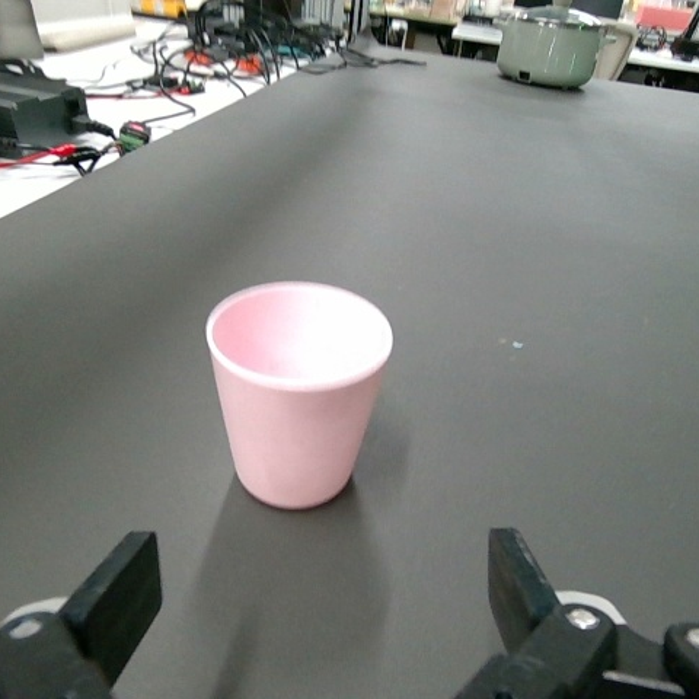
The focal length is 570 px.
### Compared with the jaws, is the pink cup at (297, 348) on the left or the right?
Left

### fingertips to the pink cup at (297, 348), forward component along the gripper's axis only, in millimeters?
About 110 mm

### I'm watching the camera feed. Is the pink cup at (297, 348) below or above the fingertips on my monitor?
Above

